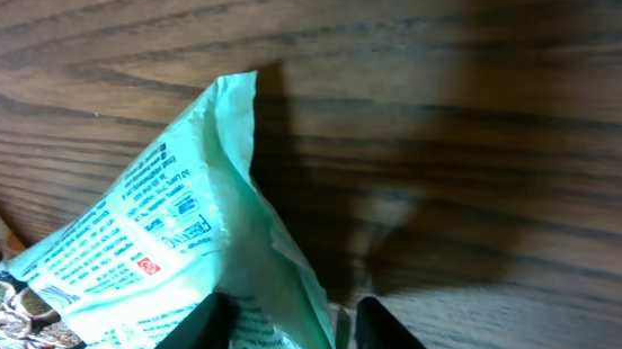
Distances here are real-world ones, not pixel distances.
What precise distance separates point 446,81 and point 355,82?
19 millimetres

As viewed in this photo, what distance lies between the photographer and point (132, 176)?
9.1cm

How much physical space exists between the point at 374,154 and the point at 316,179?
17mm

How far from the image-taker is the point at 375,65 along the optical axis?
0.078m

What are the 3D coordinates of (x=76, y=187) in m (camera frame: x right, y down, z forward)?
(-0.086, 0.005, 0.130)

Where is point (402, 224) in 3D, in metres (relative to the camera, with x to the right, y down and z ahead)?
(0.023, 0.012, 0.091)

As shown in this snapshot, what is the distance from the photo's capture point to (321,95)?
0.085 m

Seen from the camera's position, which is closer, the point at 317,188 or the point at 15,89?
the point at 317,188

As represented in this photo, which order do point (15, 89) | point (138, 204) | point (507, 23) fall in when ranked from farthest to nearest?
point (15, 89) > point (138, 204) > point (507, 23)

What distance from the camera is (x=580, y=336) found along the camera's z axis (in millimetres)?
87

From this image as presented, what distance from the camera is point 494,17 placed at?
2.67 inches

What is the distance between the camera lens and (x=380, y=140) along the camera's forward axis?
8.4cm

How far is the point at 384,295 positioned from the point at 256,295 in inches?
1.47

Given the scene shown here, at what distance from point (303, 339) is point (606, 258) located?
68mm

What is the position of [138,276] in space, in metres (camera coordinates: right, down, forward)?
(-0.049, 0.029, 0.100)

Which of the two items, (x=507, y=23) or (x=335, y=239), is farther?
(x=335, y=239)

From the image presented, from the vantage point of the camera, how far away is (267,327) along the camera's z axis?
8.7 centimetres

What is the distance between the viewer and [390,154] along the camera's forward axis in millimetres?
85

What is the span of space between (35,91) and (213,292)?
9.2 cm

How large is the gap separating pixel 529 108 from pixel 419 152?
0.073ft

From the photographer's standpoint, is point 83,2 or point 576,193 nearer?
point 576,193

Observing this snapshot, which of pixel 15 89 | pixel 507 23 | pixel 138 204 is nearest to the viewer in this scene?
pixel 507 23

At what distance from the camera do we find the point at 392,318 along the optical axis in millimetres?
78
